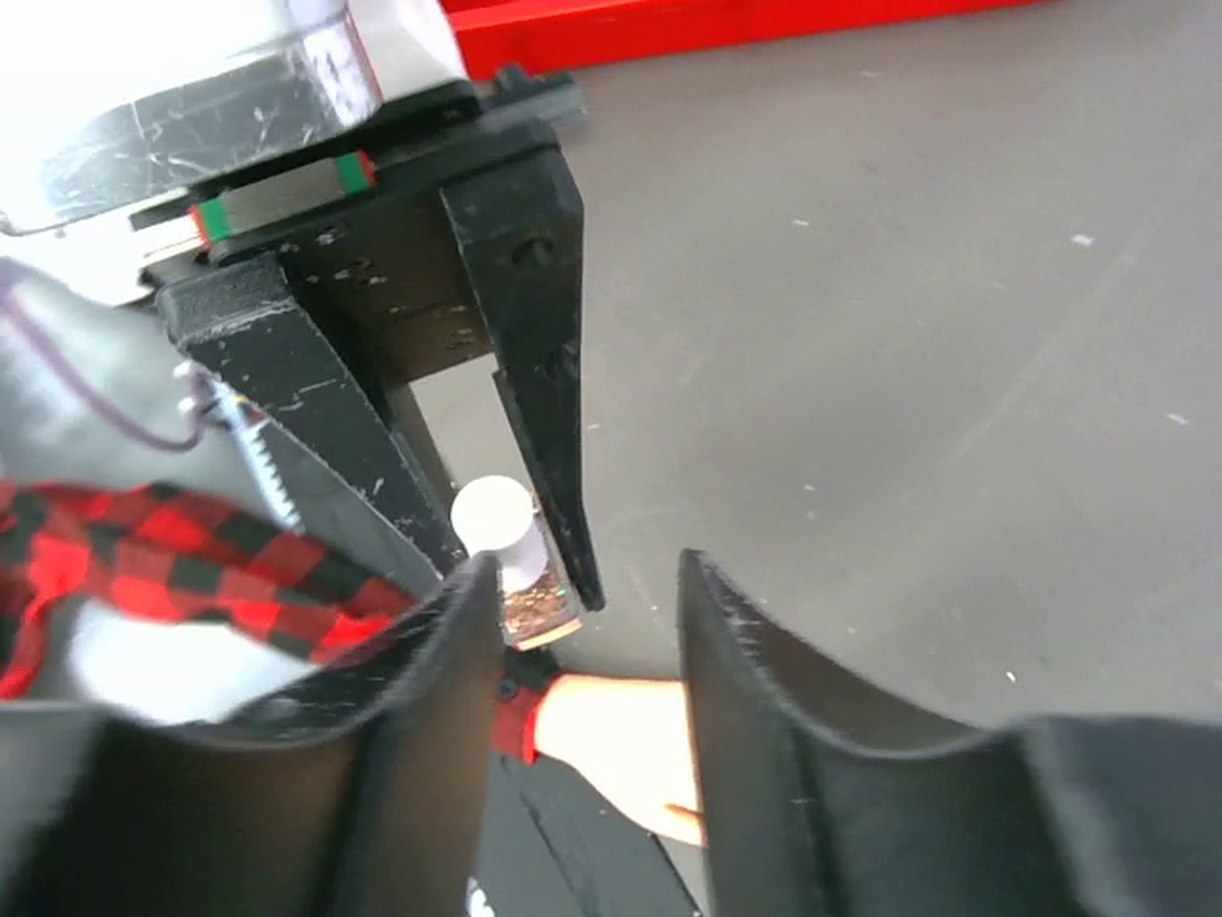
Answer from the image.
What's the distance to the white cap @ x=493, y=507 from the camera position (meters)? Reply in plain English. From where the picture was taken, the white cap @ x=493, y=507 is about 0.148 meters away.
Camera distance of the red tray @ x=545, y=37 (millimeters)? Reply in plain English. The camera sees the red tray @ x=545, y=37 at a depth of 490 millimeters.
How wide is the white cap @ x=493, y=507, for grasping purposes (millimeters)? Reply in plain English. The physical width of the white cap @ x=493, y=507 comes out to 14 millimeters.
